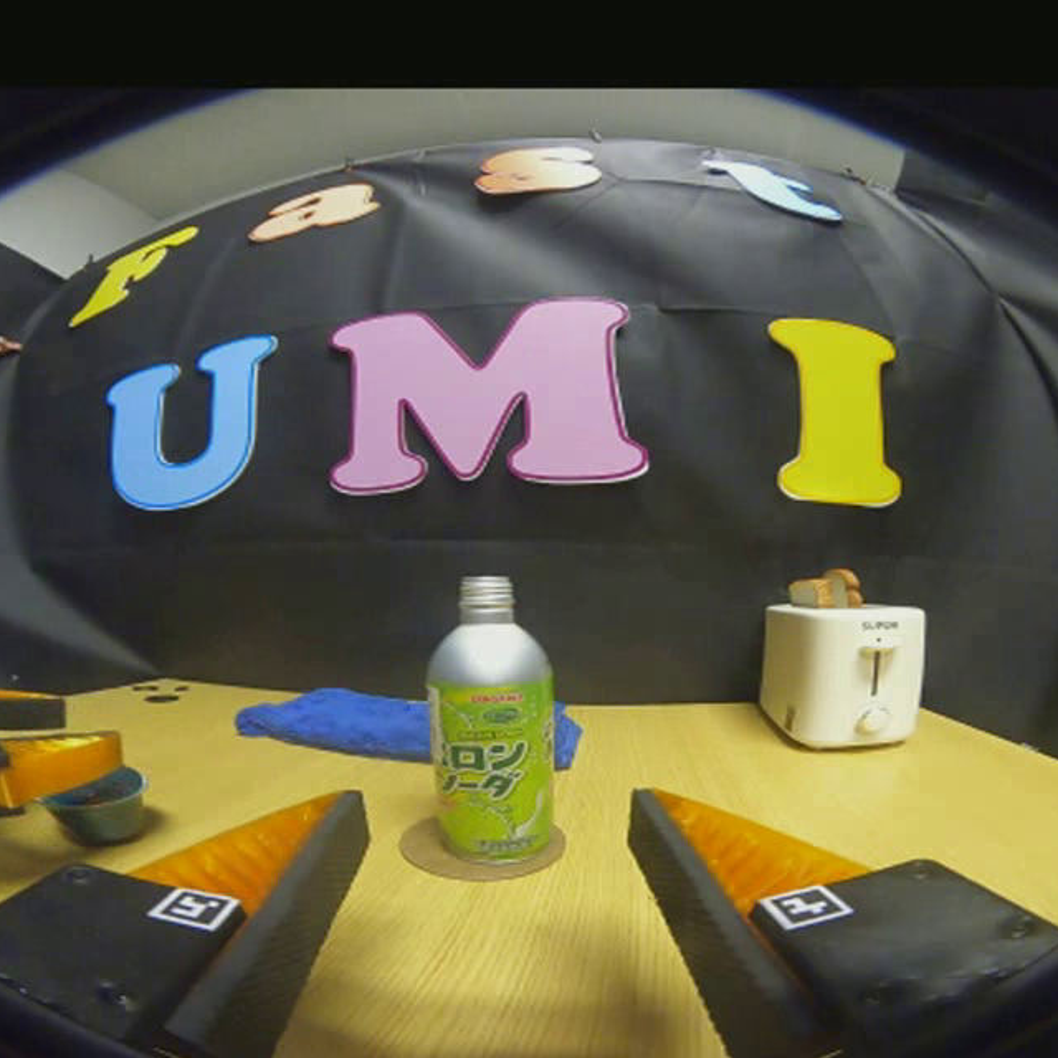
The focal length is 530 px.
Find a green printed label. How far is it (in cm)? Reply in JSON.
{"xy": [491, 721], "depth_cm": 25.6}
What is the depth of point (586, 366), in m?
0.55
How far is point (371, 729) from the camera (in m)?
0.50
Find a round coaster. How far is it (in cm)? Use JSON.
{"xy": [425, 853], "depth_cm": 28.7}
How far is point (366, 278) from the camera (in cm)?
56.9
